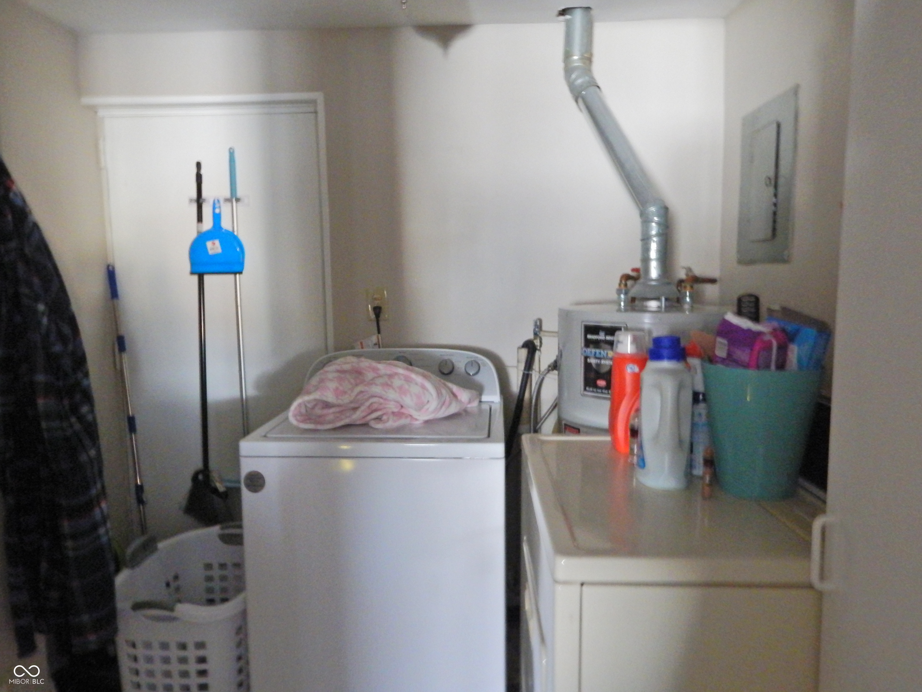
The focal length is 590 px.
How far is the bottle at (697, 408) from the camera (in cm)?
126.0
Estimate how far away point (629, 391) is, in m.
1.380
